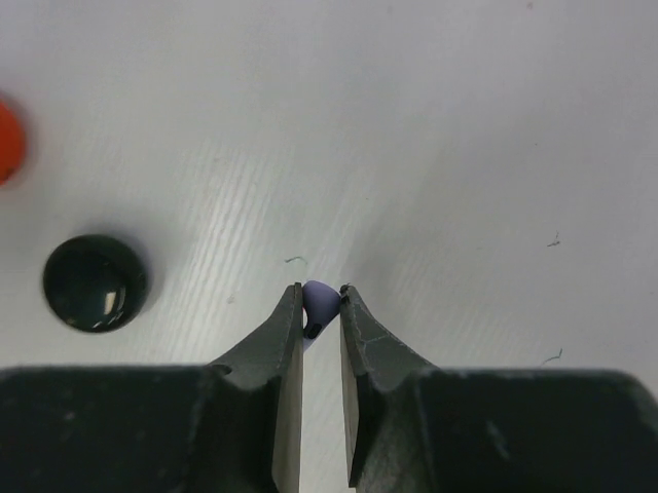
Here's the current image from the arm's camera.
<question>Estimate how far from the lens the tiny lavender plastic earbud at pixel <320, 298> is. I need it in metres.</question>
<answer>0.142</answer>
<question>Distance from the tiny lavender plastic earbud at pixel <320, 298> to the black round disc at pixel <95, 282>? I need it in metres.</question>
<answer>0.116</answer>
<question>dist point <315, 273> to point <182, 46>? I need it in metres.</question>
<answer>0.126</answer>
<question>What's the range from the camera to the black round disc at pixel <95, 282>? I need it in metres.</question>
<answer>0.188</answer>
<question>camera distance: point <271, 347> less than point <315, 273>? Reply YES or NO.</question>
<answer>YES</answer>
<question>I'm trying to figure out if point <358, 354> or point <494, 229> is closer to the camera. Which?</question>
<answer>point <358, 354></answer>
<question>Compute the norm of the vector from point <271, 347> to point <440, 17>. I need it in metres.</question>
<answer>0.169</answer>
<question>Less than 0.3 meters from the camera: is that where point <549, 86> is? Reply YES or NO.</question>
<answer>YES</answer>
